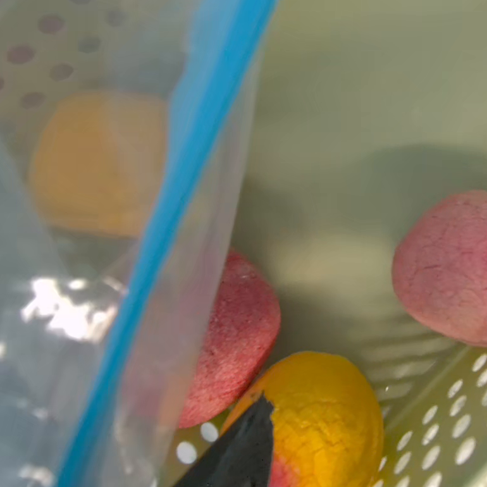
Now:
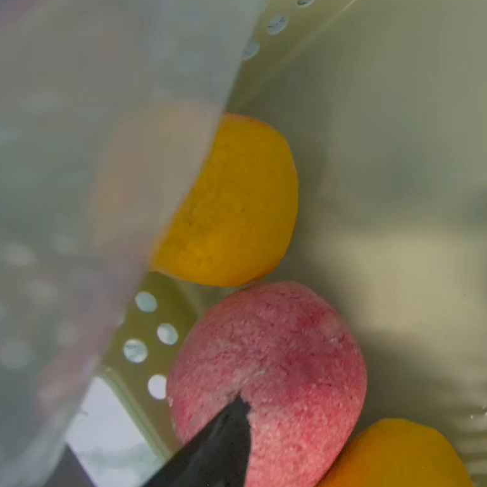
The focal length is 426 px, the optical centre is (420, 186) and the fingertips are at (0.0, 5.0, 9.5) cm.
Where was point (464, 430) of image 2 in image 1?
[372, 360]
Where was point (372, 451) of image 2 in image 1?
[283, 367]
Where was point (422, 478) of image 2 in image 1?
[322, 380]
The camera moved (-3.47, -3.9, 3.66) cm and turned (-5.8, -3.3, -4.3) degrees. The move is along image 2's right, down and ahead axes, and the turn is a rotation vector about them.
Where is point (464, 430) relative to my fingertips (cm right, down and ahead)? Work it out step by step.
Match in image 1: (372, 360)
Lens distortion: small
With the camera's turn undone = (372, 360) rotated by (5.8, 3.3, 4.3) degrees = (387, 308)
Disparity in y = 308 − 430 = -122 px
Pixels from centre = 308 − 186 = 122 px
Depth = (focal length × move down − pixels from centre × move ahead) ÷ disparity = (426 × (-3.9) − 122 × 3.66) ÷ (-122) = (-1661.4 − 446.52) ÷ (-122) = -2107.92 ÷ (-122) = 17.3 cm
Right of the camera ≈ 1.8 cm
Down from the camera ≈ 9.3 cm
Offset = (right, down, depth) − fingertips = (1.8, 9.3, 17.3) − (0.0, 5.0, 9.5) = (1.8, 4.3, 7.8) cm
Is that point where the fingertips would close? no
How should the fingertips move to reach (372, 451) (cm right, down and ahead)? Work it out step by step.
Match in image 1: (283, 367)
Lens distortion: small
With the camera's turn undone = (283, 367) rotated by (5.8, 3.3, 4.3) degrees = (303, 306)
Disparity in y = 306 − 451 = -145 px
Pixels from centre = 306 − 186 = 120 px
Depth = (focal length × move down − pixels from centre × move ahead) ÷ disparity = (426 × (-3.9) − 120 × 3.66) ÷ (-145) = (-1661.4 − 439.2) ÷ (-145) = -2100.6 ÷ (-145) = 14.5 cm
Right of the camera ≈ -1.6 cm
Down from the camera ≈ 8.5 cm
Offset = (right, down, depth) − fingertips = (-1.6, 8.5, 14.5) − (0.0, 5.0, 9.5) = (-1.6, 3.5, 5.0) cm
Is that point where the fingertips would close? no
